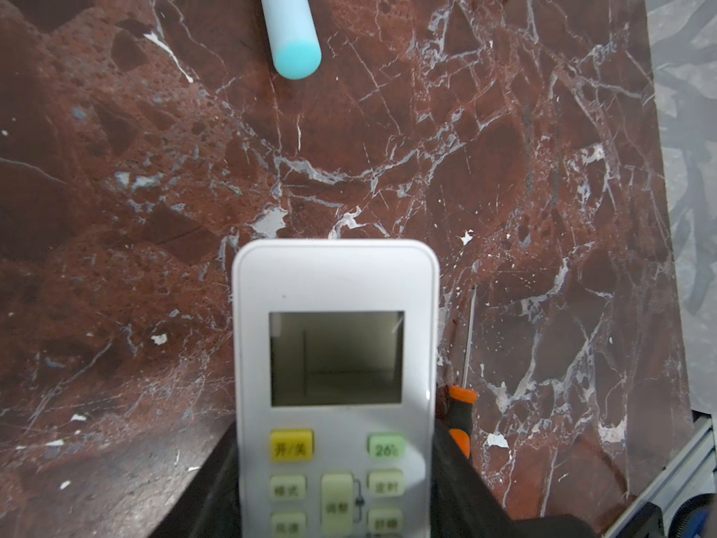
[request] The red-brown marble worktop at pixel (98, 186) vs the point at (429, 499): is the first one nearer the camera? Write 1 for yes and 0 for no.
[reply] 0
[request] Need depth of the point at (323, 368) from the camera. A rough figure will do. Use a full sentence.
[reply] From the viewpoint of this photo, the point at (323, 368) is 8cm away.
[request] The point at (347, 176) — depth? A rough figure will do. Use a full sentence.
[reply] Along the camera's viewing axis, the point at (347, 176) is 20cm out.
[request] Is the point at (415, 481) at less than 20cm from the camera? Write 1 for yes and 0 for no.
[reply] 1
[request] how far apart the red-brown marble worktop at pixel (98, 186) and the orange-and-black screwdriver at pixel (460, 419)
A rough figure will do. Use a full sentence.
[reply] In the real scene, the red-brown marble worktop at pixel (98, 186) and the orange-and-black screwdriver at pixel (460, 419) are separated by 25cm, point to point.
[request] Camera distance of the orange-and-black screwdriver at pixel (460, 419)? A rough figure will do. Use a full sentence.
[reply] In this image, the depth of the orange-and-black screwdriver at pixel (460, 419) is roughly 22cm.
